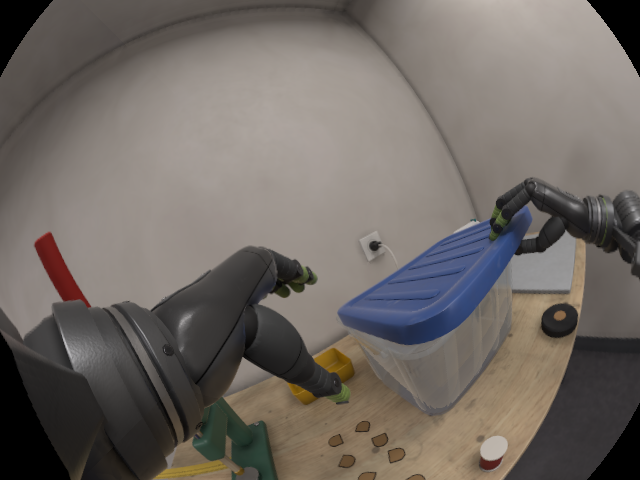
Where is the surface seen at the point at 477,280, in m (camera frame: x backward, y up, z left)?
(-0.162, -0.038, -0.146)

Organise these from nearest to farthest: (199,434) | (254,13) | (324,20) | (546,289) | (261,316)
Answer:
(261,316)
(199,434)
(546,289)
(254,13)
(324,20)

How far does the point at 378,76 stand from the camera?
90.2cm

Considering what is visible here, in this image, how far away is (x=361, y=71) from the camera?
2.848ft

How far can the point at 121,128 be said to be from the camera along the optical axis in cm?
49.8

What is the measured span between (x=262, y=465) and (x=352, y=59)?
1.535 m

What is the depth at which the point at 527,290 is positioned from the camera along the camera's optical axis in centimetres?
35.1

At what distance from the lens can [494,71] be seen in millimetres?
526

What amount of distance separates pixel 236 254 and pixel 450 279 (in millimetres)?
219

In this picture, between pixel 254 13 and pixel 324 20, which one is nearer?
pixel 254 13

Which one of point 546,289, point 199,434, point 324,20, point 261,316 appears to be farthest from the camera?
point 324,20

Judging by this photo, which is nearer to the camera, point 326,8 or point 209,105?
point 209,105

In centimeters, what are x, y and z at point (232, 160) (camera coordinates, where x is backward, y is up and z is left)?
(-63.4, 25.9, 28.6)

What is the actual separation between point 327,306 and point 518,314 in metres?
0.560

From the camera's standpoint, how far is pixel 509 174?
0.726 m

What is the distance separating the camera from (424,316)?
15.8cm

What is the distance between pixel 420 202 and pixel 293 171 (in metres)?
0.554

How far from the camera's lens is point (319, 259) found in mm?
691

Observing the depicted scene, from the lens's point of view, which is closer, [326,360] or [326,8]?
[326,360]

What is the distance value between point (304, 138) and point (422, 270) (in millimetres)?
618

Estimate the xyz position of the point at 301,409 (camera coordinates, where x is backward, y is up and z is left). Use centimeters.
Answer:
(-39.2, -39.2, 4.3)

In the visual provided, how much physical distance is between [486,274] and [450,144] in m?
1.127

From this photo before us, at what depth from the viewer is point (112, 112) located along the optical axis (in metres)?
0.478
